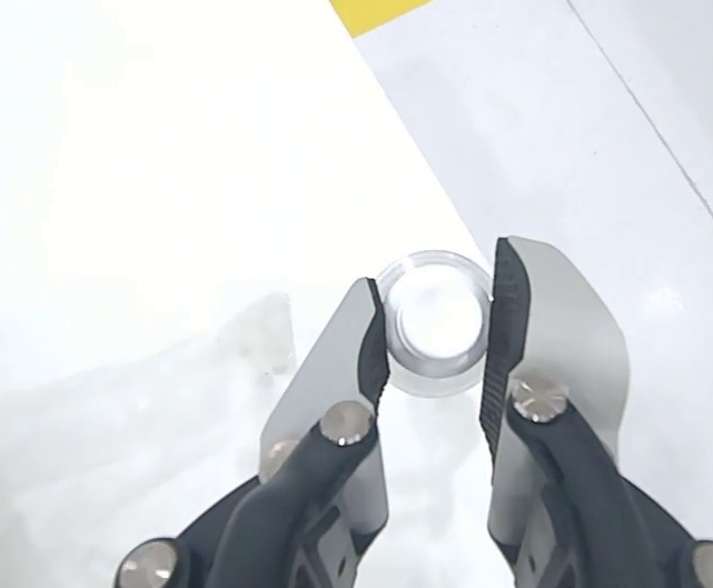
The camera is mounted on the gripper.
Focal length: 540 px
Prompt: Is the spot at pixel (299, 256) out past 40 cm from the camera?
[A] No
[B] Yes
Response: A

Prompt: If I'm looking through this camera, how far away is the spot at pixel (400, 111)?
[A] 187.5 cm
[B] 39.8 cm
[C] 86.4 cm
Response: C

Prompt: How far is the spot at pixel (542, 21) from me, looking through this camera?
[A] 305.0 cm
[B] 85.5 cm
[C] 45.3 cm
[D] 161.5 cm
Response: B

